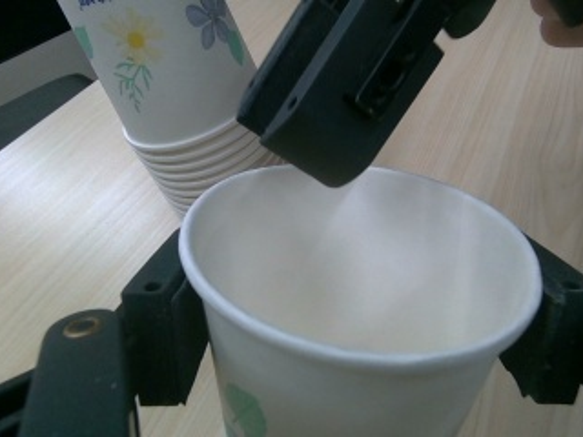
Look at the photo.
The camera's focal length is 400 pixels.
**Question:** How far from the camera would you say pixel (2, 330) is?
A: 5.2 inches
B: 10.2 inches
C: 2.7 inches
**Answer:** B: 10.2 inches

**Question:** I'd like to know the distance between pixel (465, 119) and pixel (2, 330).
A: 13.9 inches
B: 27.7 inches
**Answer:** A: 13.9 inches

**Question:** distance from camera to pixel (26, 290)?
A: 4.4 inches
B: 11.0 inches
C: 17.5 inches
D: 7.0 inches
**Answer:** B: 11.0 inches

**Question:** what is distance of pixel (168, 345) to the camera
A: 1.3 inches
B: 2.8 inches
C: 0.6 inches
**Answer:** B: 2.8 inches

